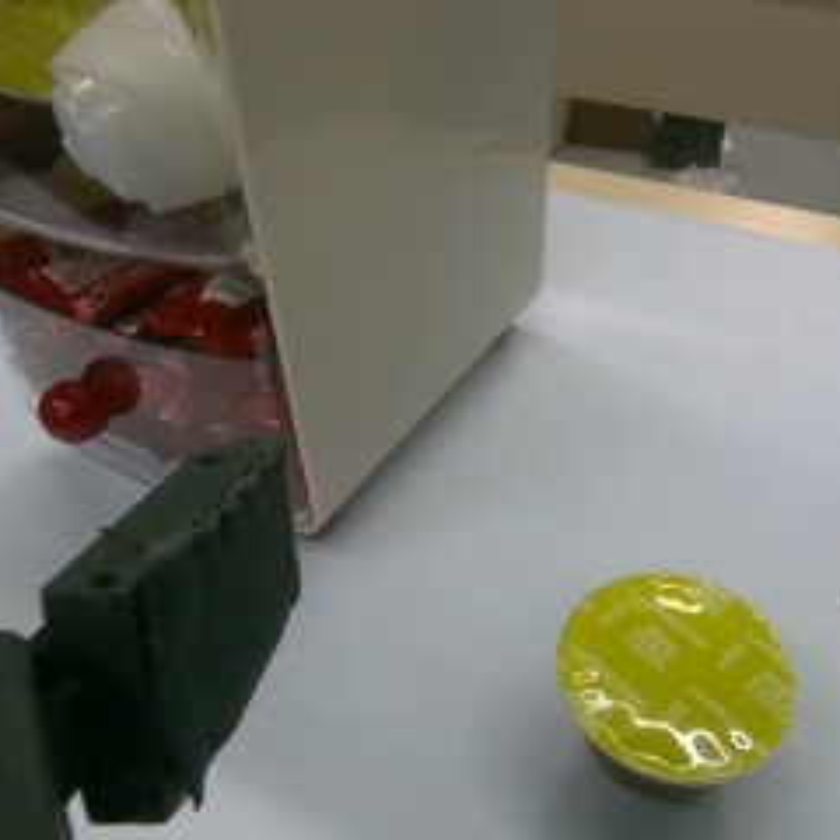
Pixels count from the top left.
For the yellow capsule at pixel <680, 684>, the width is 52 mm.
